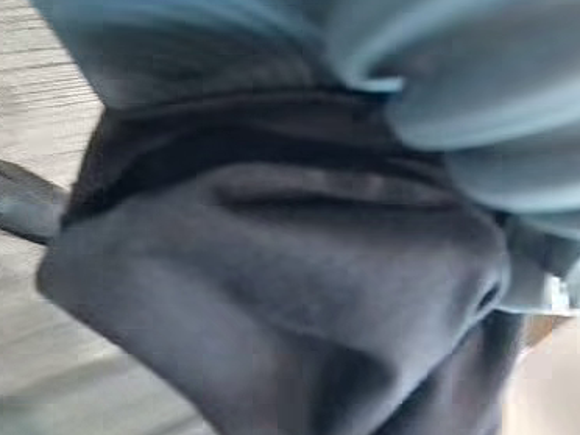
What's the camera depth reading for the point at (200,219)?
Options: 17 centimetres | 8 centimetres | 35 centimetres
8 centimetres
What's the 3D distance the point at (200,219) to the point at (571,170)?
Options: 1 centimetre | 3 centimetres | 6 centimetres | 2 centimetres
6 centimetres
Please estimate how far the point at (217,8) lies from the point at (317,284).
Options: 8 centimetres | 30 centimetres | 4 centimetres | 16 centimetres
4 centimetres
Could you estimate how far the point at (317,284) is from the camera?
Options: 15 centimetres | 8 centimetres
8 centimetres
